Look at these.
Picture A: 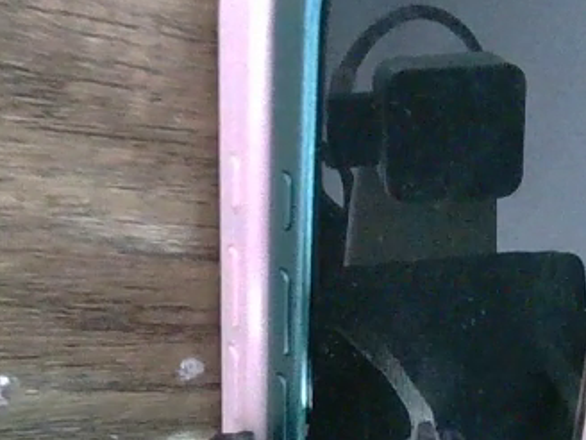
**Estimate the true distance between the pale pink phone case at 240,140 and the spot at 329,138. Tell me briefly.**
Somewhere around 1.1 centimetres.

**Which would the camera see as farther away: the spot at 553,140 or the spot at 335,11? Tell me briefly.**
I'd go with the spot at 553,140.

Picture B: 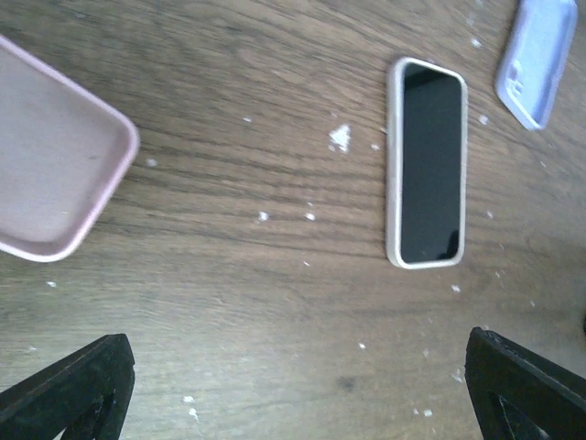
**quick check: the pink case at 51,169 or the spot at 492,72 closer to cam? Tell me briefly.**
The pink case at 51,169.

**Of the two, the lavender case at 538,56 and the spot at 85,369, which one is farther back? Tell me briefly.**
The lavender case at 538,56 is deeper.

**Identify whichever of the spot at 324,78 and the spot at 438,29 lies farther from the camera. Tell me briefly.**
The spot at 438,29 lies farther out.

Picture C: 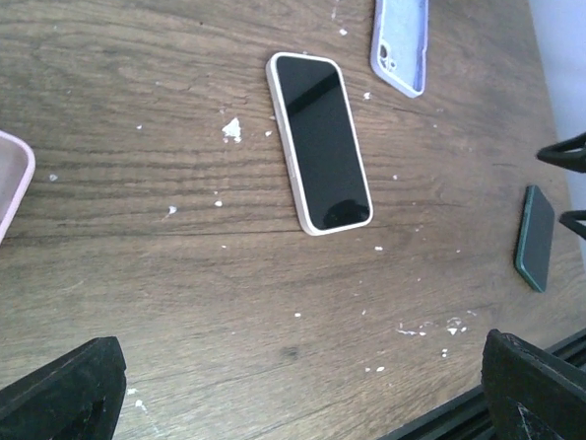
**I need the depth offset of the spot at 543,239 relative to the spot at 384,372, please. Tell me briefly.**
Just about 19.6 centimetres.

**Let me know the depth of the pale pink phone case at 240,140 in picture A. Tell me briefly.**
It's 8.7 centimetres away.

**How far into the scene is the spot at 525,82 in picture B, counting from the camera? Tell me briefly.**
Its depth is about 34.4 centimetres.

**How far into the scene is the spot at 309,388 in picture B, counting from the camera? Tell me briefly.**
Somewhere near 23.6 centimetres.

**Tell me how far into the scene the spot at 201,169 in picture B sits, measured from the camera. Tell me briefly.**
I'd estimate 19.6 centimetres.

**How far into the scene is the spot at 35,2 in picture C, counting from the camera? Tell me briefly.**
The depth is 22.7 centimetres.

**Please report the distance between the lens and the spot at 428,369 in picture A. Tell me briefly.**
Maybe 10.3 centimetres.

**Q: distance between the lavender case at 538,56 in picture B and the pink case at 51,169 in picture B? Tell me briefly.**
About 42.5 centimetres apart.

